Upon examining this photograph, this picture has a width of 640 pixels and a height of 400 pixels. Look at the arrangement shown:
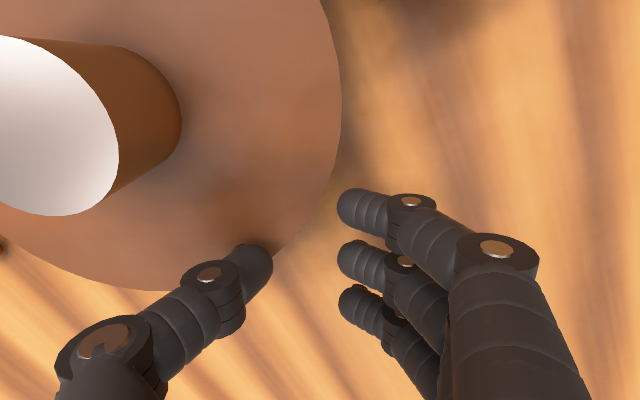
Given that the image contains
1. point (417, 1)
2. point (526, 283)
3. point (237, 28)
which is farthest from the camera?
point (417, 1)

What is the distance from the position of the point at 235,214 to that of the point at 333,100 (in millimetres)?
60

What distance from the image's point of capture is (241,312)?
0.366ft

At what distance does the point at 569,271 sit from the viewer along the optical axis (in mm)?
175

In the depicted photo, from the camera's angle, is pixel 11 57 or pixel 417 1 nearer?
pixel 11 57

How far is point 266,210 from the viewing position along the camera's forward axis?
0.13 metres

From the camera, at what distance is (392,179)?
15.4 centimetres

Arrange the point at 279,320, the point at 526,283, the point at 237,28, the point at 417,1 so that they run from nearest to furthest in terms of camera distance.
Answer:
1. the point at 526,283
2. the point at 237,28
3. the point at 417,1
4. the point at 279,320

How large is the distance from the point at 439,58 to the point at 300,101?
0.06 metres

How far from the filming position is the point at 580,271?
0.17m

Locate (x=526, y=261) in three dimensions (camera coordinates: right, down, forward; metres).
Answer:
(0.045, 0.014, 0.070)

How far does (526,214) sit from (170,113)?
0.551 feet

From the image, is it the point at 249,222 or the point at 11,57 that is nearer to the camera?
the point at 11,57

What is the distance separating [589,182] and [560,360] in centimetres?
14.6

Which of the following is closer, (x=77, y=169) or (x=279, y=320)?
(x=77, y=169)

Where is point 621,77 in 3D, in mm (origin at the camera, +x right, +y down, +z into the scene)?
(128, -52, 136)

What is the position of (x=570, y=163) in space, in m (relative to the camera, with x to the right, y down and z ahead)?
(0.118, -0.017, 0.151)

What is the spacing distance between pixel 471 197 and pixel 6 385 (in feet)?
1.02

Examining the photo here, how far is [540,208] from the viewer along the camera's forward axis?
0.16 meters

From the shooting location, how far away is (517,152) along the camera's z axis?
149 millimetres

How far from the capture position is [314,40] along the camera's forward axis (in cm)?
10.6

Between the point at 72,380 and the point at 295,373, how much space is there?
0.16 m

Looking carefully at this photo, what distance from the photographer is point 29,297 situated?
0.595 feet
